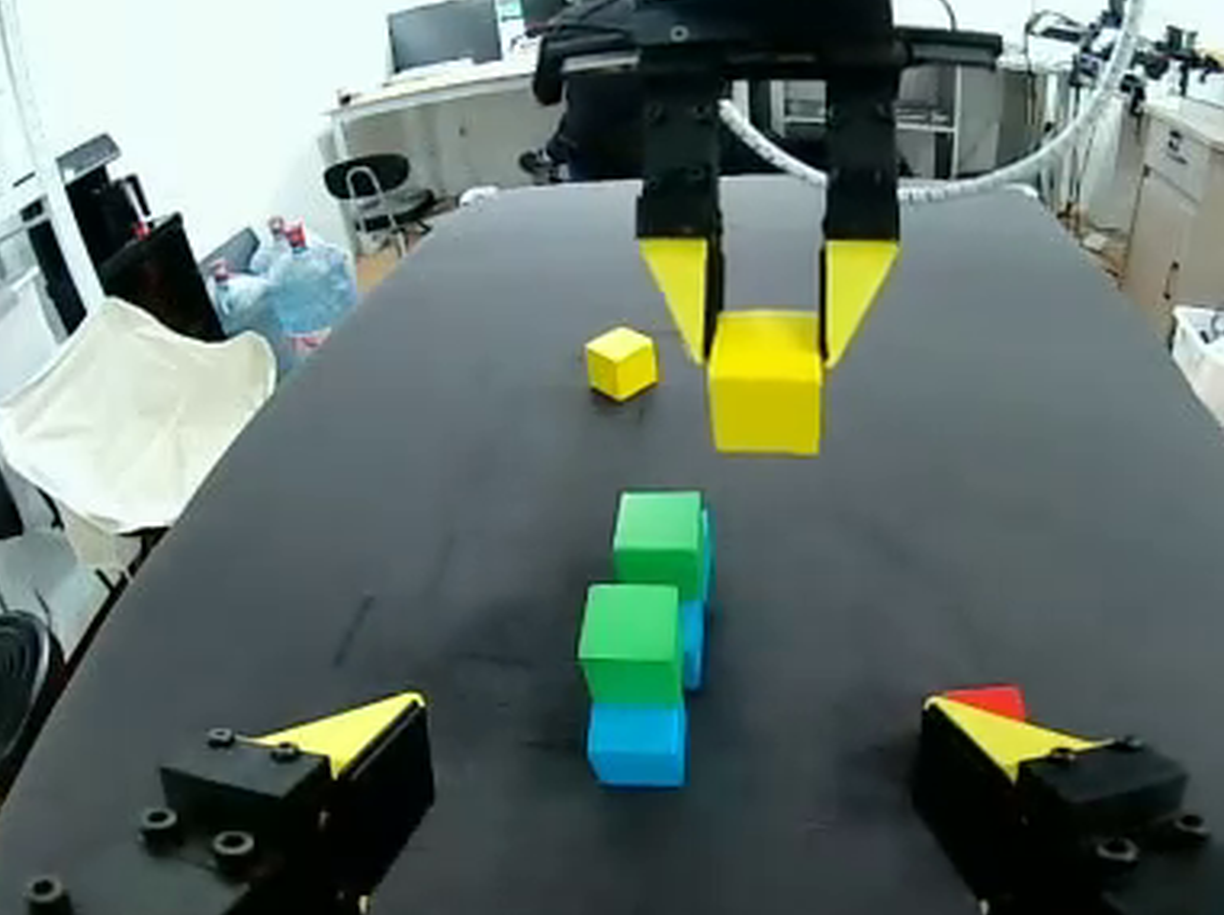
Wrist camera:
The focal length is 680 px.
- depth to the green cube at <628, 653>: 0.206 metres
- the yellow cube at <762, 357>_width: 0.030 metres
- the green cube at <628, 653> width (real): 0.032 metres
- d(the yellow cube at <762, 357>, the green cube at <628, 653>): 0.099 metres
